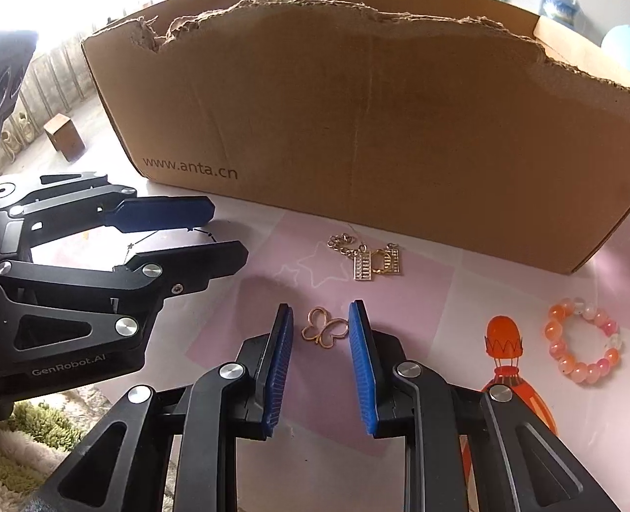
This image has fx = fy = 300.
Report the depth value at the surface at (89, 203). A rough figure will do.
11 cm
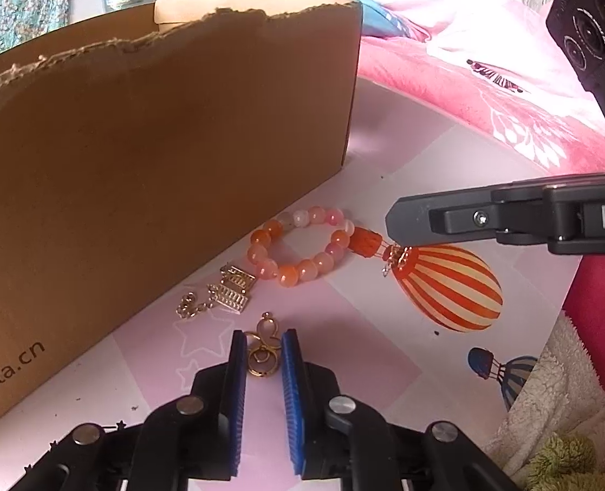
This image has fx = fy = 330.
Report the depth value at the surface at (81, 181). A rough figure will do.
8 cm
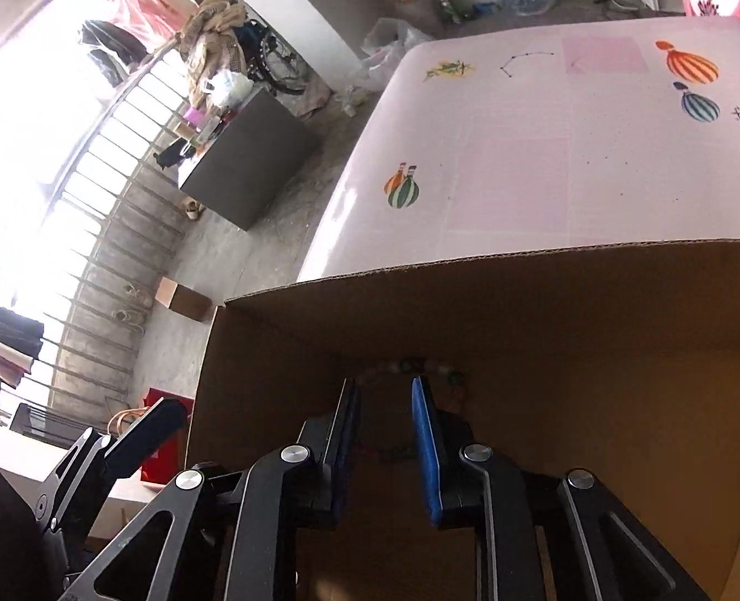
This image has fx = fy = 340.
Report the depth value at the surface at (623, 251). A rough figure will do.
8 cm
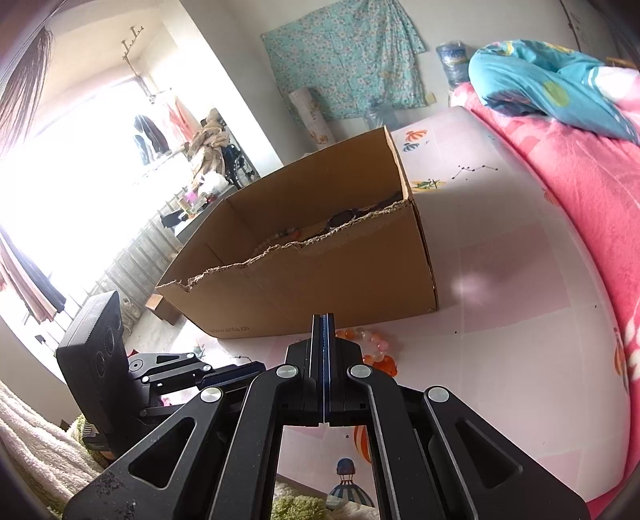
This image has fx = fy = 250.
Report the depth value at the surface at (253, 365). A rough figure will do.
18 cm
